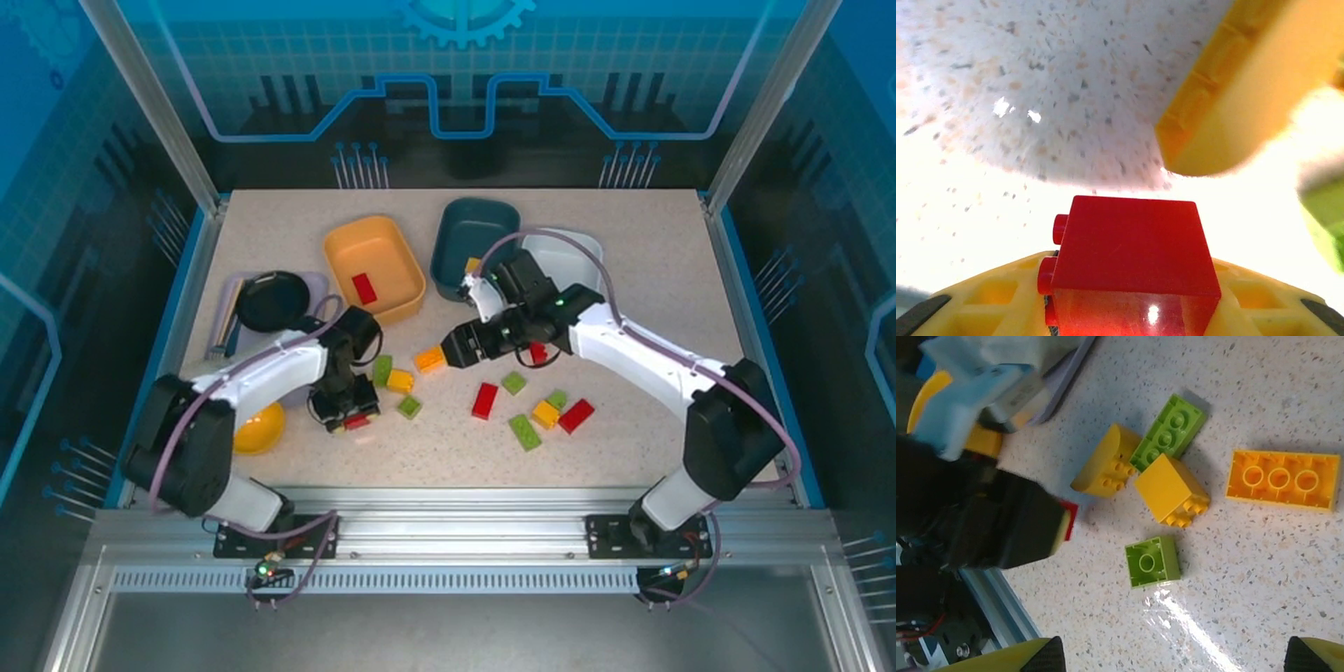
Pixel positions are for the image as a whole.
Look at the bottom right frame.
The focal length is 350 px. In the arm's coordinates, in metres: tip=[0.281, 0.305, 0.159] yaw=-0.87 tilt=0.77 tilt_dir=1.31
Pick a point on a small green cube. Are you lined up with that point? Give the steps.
Small green cube: at (1152, 561)
Going straight down, the gripper lands at: (1289, 607)
Gap right in the image ≈ -0.091 m
Gap up in the image ≈ 0.031 m
Image right, in the arm's axes = (cos(yaw), sin(yaw)) = (cos(-0.87), sin(-0.87)) = (0.645, -0.764)
Image up, in the arm's axes = (-sin(yaw), cos(yaw)) = (0.764, 0.645)
Move = gap right × image right + gap up × image up = -0.091 × (0.645, -0.764) + 0.031 × (0.764, 0.645) = (-0.035, 0.090) m
Goal = tip + move = (0.281, 0.305) + (-0.035, 0.090) = (0.246, 0.395) m
Length of the move = √((-0.035)² + 0.090²) = 0.097 m
Lined up (within 0.02 m)? 0.097 ≥ 0.02, so no
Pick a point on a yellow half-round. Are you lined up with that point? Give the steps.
Yellow half-round: at (1106, 463)
Going straight down, the gripper lands at: (1289, 607)
Gap right in the image ≈ -0.120 m
Gap up in the image ≈ 0.105 m
Image right, in the arm's axes = (cos(yaw), sin(yaw)) = (cos(-0.87), sin(-0.87)) = (0.645, -0.764)
Image up, in the arm's axes = (-sin(yaw), cos(yaw)) = (0.764, 0.645)
Move = gap right × image right + gap up × image up = -0.120 × (0.645, -0.764) + 0.105 × (0.764, 0.645) = (0.003, 0.159) m
Goal = tip + move = (0.281, 0.305) + (0.003, 0.159) = (0.284, 0.464) m
Length of the move = √(0.003² + 0.159²) = 0.159 m
Lined up (within 0.02 m)? 0.159 ≥ 0.02, so no
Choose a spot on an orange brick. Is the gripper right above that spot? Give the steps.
Orange brick: at (1283, 480)
Going straight down, the gripper lands at: (1289, 607)
Gap right in the image ≈ 0.006 m
Gap up in the image ≈ 0.076 m
Image right, in the arm's axes = (cos(yaw), sin(yaw)) = (cos(-0.87), sin(-0.87)) = (0.645, -0.764)
Image up, in the arm's axes = (-sin(yaw), cos(yaw)) = (0.764, 0.645)
Move = gap right × image right + gap up × image up = 0.006 × (0.645, -0.764) + 0.076 × (0.764, 0.645) = (0.062, 0.044) m
Goal = tip + move = (0.281, 0.305) + (0.062, 0.044) = (0.343, 0.349) m
Length of the move = √(0.062² + 0.044²) = 0.076 m
Lined up (within 0.02 m)? 0.076 ≥ 0.02, so no
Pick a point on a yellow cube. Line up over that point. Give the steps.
Yellow cube: at (1171, 489)
Going straight down, the gripper lands at: (1289, 607)
Gap right in the image ≈ -0.065 m
Gap up in the image ≈ 0.077 m
Image right, in the arm's axes = (cos(yaw), sin(yaw)) = (cos(-0.87), sin(-0.87)) = (0.645, -0.764)
Image up, in the arm's axes = (-sin(yaw), cos(yaw)) = (0.764, 0.645)
Move = gap right × image right + gap up × image up = -0.065 × (0.645, -0.764) + 0.077 × (0.764, 0.645) = (0.017, 0.099) m
Goal = tip + move = (0.281, 0.305) + (0.017, 0.099) = (0.298, 0.404) m
Length of the move = √(0.017² + 0.099²) = 0.100 m
Already lined up (within 0.02 m)? 0.100 ≥ 0.02, so no
